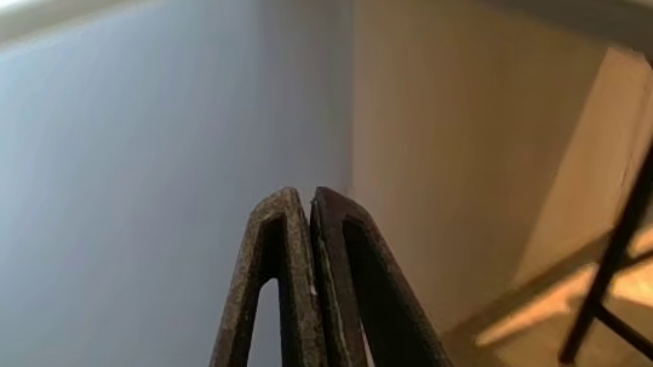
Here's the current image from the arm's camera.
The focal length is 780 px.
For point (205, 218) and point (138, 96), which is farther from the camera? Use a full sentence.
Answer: Out of point (205, 218) and point (138, 96), the one further from the camera is point (205, 218).
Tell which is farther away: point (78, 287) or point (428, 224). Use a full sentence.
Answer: Between point (78, 287) and point (428, 224), the greater distance from the camera belongs to point (428, 224).
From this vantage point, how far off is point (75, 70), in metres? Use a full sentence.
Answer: The camera depth at point (75, 70) is 0.553 m.
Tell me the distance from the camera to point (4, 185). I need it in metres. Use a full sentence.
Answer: Point (4, 185) sits 0.552 m from the camera.
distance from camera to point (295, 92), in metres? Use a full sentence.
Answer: The camera's distance to point (295, 92) comes out to 0.702 m.
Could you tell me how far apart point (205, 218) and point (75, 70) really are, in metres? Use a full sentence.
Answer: A string stretched from point (205, 218) to point (75, 70) would measure 0.196 m.
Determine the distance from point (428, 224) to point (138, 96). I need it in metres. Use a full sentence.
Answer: The actual distance between point (428, 224) and point (138, 96) is close to 0.573 m.
